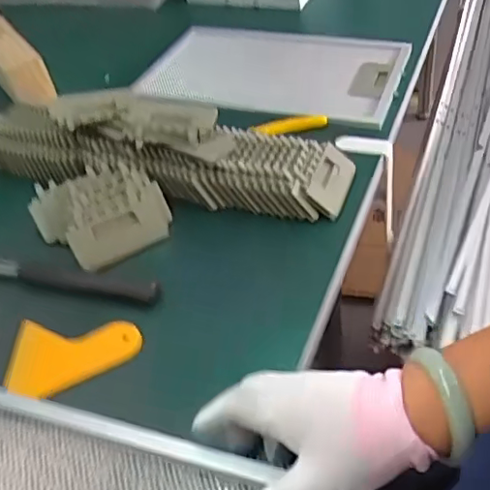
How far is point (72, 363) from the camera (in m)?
0.481
